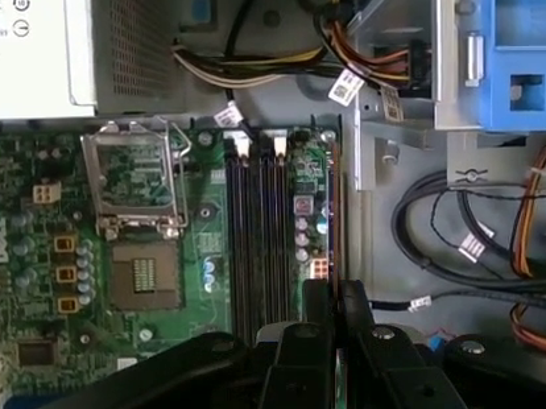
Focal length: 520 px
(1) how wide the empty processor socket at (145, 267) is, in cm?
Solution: 3.9 cm
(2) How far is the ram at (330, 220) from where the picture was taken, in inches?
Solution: 12.0 in
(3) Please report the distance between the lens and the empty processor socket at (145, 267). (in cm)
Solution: 30.8 cm
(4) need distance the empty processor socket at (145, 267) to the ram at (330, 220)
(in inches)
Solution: 4.4 in
